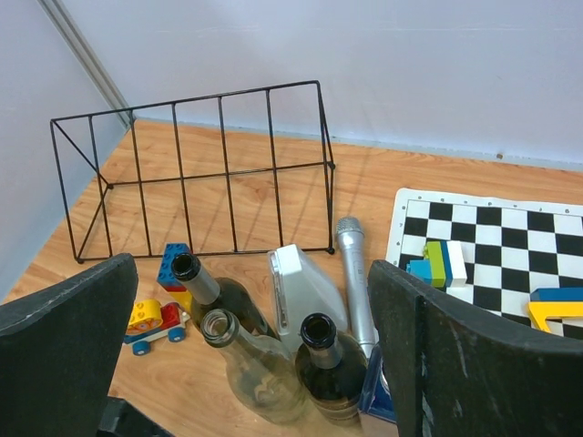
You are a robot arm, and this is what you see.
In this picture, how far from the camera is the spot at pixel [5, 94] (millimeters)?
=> 737 millimeters.
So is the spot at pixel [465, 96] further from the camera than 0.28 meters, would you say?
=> Yes.
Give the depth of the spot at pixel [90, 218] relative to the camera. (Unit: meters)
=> 0.833 meters.
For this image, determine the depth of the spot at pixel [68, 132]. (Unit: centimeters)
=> 88.7 centimeters.
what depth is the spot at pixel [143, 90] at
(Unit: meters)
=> 0.937 meters.
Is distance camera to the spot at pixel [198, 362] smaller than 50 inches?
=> Yes.
